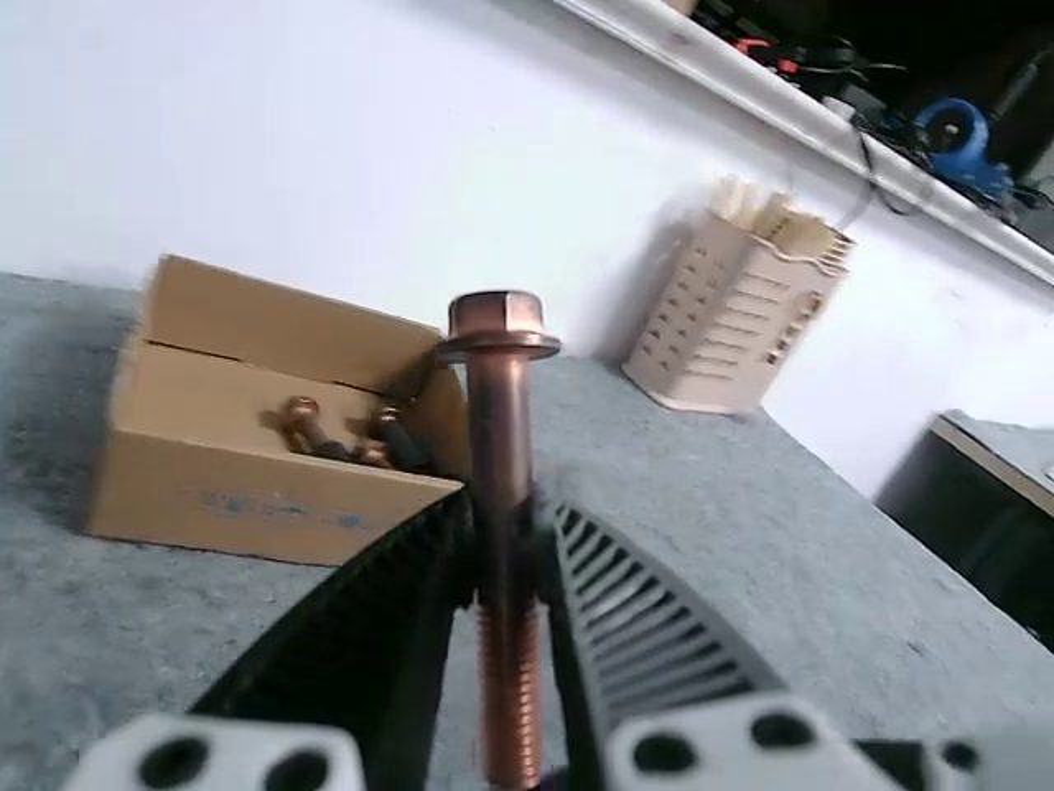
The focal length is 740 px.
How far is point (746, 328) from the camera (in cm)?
63.2
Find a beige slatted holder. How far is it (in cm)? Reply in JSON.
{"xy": [733, 313], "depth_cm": 61.3}
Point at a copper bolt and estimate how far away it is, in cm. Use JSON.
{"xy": [503, 513], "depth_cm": 11.6}
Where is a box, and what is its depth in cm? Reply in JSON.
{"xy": [180, 477], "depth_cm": 26.8}
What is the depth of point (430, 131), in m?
0.475
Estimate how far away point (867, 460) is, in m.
1.067
